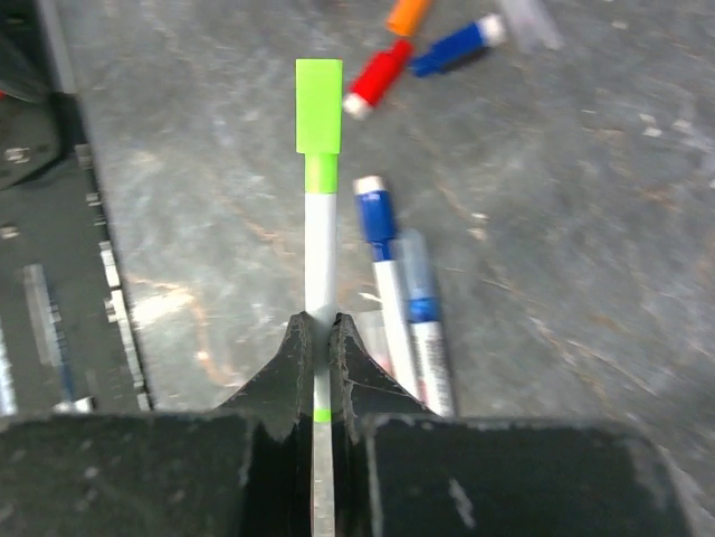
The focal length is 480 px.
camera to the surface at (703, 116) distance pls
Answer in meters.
0.195 m from the camera.

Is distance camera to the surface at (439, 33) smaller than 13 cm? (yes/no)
No

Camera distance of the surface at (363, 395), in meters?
The camera is 0.084 m from the surface at (363, 395).

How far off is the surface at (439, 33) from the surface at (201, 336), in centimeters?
About 20.2 cm, straight-line.

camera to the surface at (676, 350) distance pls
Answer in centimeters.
I'd estimate 19.6 cm.

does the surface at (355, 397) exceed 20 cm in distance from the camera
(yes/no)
No

